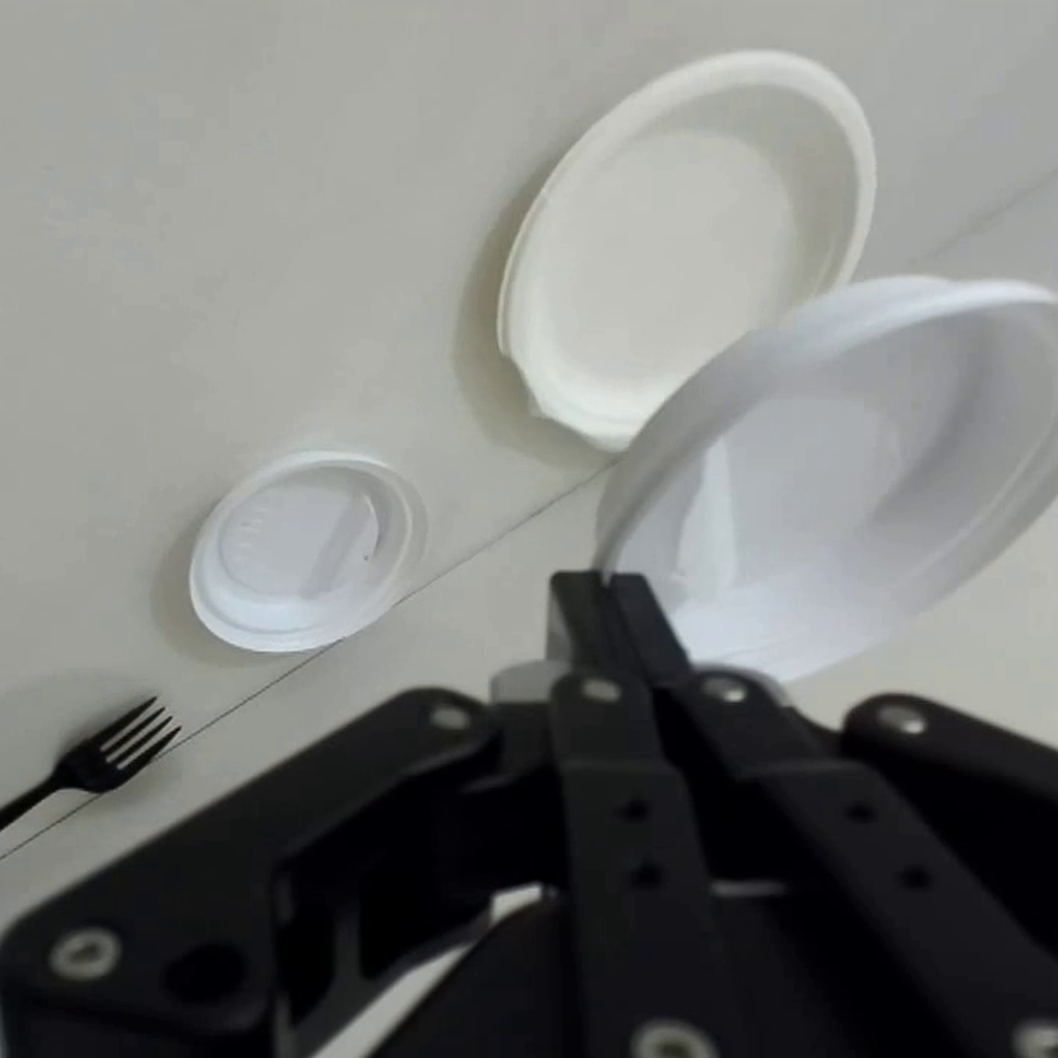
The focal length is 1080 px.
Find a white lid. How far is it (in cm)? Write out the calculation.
Location: (697, 222)
Edge pixels: (511, 358), (856, 100)
Size in pixels = sqrt((856 - 511)^2 + (358 - 100)^2) = 431 px
Real size: about 14.8 cm
Depth = focal length * real size / size in pixels = 1080 * 14.8 / 431 = 37.1 cm
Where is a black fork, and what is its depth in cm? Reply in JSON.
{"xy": [122, 747], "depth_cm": 43.5}
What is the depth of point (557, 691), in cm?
12.8
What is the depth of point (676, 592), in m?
0.199
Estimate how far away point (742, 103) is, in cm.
35.7
